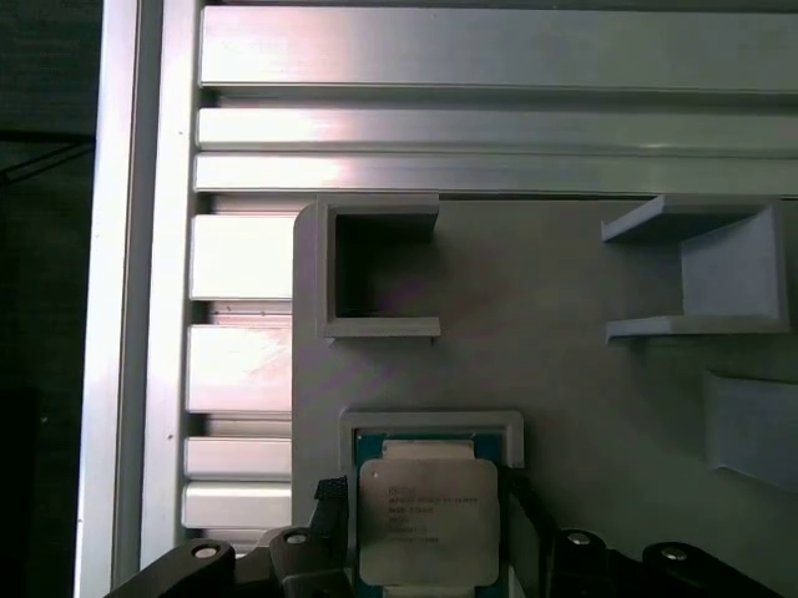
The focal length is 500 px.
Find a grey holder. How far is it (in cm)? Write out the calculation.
Position in the image: (727, 237)
Opposite edges: (692, 196), (697, 334)
Span in pixels = sqrt((697 - 692)**2 + (334 - 196)**2) = 138 px
Physical span ~ 3.8 cm
Depth = focal length * physical span / span in pixels = 500 * 3.8 / 138 = 13.8 cm
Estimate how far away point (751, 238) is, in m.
0.139
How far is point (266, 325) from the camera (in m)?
0.180
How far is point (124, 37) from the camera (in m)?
0.184
